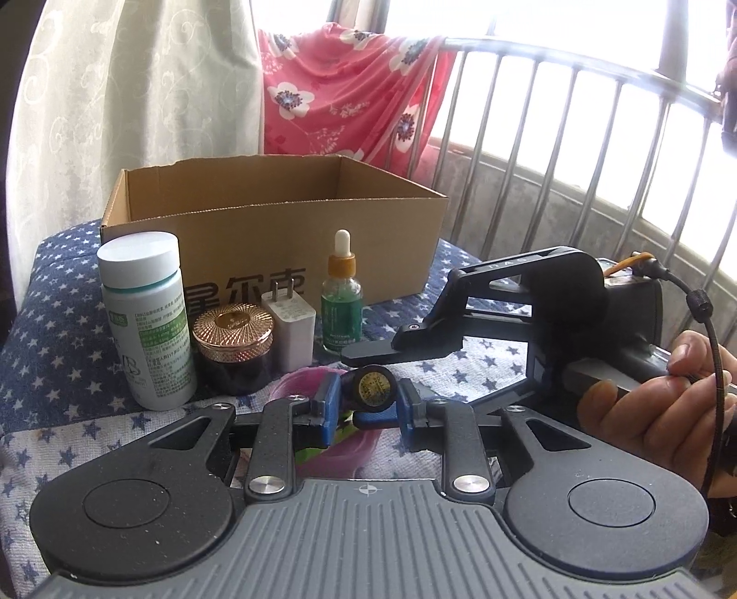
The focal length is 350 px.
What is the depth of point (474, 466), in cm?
6.7
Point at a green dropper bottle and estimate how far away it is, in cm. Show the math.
Position in the image: (342, 300)
Edges: (340, 351), (343, 229)
Apparent span = √((343 − 340)² + (351 − 229)²) = 122 px
True span ≈ 9.4 cm
Distance = focal length × true span ÷ apparent span = 350 × 9.4 ÷ 122 = 27.0 cm
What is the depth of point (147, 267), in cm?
15.1
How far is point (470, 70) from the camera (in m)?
1.018
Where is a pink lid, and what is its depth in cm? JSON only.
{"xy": [352, 455], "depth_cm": 17.4}
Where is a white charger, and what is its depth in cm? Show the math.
Position in the image: (290, 330)
Edges: (275, 328), (315, 317)
Apparent span = √((315 − 275)² + (328 − 317)²) = 41 px
True span ≈ 2.9 cm
Distance = focal length × true span ÷ apparent span = 350 × 2.9 ÷ 41 = 24.8 cm
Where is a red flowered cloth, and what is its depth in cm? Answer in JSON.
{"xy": [350, 92], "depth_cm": 125.5}
